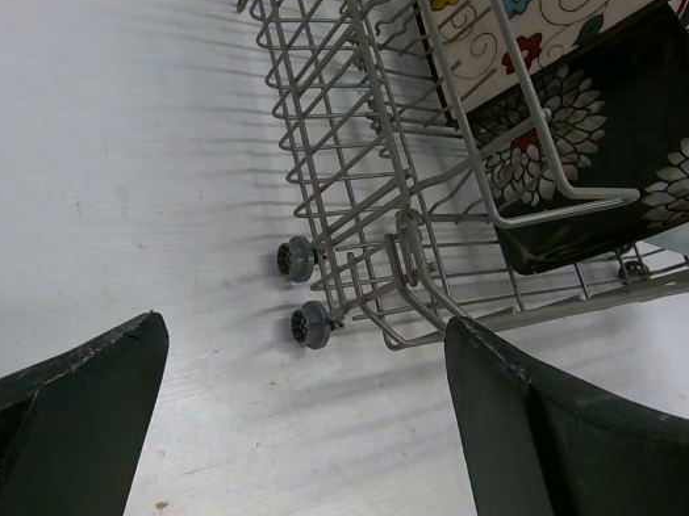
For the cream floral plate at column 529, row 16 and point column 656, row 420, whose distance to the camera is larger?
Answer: The cream floral plate at column 529, row 16
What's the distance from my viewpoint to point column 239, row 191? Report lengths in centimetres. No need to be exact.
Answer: 41 centimetres
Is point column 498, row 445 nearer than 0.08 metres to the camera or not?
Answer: Nope
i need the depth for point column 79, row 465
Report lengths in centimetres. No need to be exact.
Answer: 10 centimetres
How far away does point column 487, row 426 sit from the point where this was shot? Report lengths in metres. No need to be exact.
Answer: 0.11 metres
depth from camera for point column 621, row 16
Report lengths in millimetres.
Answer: 406 millimetres
